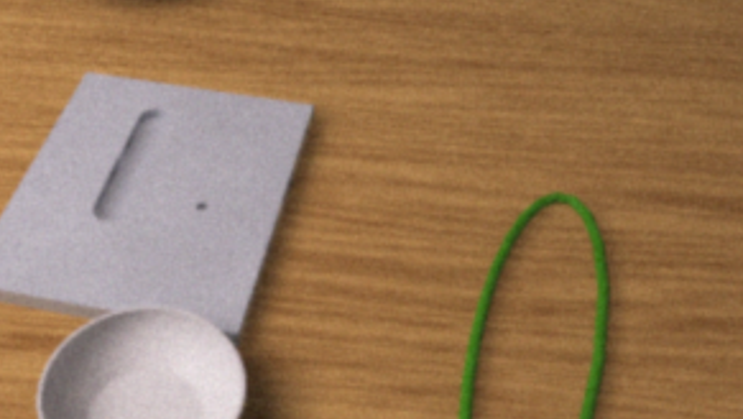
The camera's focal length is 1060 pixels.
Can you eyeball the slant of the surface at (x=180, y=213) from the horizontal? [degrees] 0 degrees
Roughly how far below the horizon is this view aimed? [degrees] 45 degrees
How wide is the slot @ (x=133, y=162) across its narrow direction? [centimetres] 2.2 centimeters
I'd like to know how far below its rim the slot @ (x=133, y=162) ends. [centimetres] 0.8 centimeters
